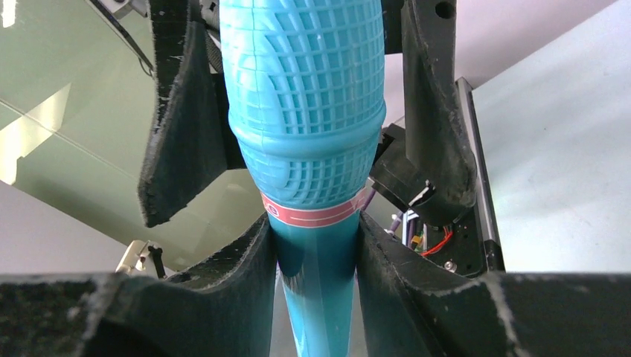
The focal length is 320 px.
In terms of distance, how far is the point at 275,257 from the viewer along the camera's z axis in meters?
0.122

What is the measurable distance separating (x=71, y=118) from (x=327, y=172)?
4.841 ft

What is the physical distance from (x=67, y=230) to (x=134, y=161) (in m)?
0.502

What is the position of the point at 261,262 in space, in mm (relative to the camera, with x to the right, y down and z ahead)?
(-17, 25, 97)

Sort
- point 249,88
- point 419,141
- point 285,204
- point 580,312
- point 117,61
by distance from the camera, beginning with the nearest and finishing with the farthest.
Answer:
point 580,312 → point 249,88 → point 285,204 → point 419,141 → point 117,61

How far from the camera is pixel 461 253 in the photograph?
1.222ft

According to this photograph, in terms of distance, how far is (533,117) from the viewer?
16.48 inches

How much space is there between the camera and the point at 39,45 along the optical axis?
3.474 feet

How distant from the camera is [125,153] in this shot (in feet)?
4.263

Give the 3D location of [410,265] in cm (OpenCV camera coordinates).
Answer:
(2.4, 2.2, 8.2)

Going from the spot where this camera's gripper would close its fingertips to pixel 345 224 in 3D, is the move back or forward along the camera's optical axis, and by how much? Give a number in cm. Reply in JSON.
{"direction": "back", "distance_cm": 3.9}

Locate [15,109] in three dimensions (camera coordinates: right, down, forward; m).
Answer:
(-1.136, -0.264, 1.192)

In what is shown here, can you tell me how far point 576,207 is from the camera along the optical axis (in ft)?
1.016

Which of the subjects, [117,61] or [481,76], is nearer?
[481,76]

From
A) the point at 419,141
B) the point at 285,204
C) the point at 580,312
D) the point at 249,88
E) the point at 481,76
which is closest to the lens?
the point at 580,312

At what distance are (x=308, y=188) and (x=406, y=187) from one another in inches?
10.47

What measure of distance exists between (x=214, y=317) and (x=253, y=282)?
0.030 m

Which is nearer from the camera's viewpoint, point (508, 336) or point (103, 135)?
point (508, 336)

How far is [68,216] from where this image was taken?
57.91 inches

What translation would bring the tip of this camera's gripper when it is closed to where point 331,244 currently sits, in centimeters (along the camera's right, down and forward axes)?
(0.5, 0.6, -3.7)

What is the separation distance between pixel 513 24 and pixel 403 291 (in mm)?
610

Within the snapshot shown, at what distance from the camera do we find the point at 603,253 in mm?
270

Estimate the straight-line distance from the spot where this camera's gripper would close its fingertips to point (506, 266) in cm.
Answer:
27.4

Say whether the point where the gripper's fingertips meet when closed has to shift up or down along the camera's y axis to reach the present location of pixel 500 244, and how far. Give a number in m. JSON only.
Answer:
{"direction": "down", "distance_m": 0.054}

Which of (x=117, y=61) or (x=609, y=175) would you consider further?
(x=117, y=61)

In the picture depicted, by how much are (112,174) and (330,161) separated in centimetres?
154.4

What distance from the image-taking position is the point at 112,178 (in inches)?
53.75
